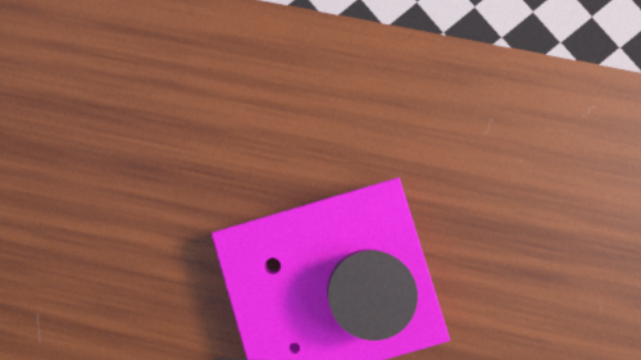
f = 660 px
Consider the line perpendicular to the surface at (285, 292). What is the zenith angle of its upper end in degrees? 0
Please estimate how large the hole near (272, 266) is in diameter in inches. 0.3
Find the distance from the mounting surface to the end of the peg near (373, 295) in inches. 0.6
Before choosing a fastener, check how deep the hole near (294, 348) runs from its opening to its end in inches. 0.2
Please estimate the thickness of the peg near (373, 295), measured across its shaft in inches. 1.3
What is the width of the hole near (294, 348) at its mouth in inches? 0.2
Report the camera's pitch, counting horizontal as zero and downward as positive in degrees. 86
